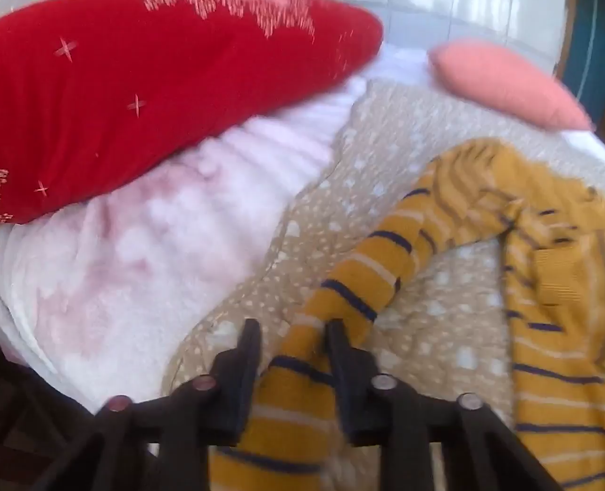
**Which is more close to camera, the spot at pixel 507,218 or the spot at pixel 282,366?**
The spot at pixel 282,366

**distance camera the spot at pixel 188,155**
About 0.315 metres

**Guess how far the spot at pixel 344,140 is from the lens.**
About 0.314 metres

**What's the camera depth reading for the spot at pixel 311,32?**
About 0.322 metres

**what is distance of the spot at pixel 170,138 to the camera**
About 0.276 metres

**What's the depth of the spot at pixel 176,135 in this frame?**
About 0.280 metres

